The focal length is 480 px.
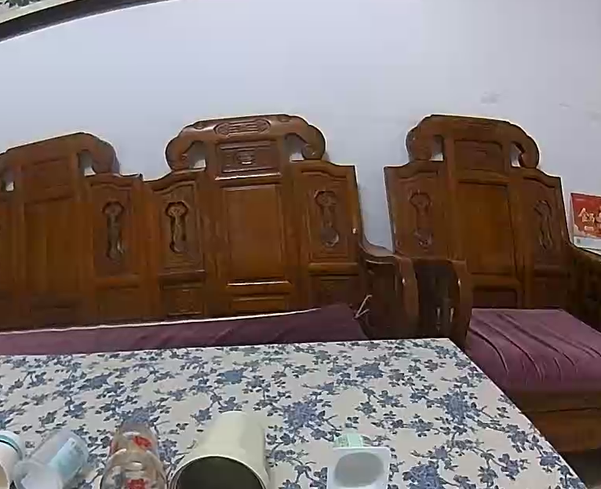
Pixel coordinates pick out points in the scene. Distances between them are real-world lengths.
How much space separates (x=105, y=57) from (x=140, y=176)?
0.481 meters

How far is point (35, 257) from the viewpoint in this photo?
151.8 cm

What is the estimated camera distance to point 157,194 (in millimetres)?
1567

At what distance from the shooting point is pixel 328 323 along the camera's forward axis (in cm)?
139.2

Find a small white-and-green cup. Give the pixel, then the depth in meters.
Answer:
(359,470), 0.435 meters

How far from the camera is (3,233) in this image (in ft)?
4.999

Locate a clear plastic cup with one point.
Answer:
(53, 465)

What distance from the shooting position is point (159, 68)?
1.581 m

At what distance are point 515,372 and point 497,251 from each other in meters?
0.683

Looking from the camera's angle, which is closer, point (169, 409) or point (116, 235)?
point (169, 409)

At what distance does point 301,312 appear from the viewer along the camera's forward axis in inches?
59.10

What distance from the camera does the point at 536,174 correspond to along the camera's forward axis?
5.339 ft

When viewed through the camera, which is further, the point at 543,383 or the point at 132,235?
the point at 132,235

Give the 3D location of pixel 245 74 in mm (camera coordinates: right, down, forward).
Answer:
(-154, -591, 1603)

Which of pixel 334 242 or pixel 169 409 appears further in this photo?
pixel 334 242

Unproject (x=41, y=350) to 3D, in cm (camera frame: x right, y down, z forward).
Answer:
(-75.3, 29.2, 124.0)

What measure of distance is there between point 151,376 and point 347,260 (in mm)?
920

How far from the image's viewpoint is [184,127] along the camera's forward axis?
5.211 ft

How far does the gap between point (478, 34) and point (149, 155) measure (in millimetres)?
1311
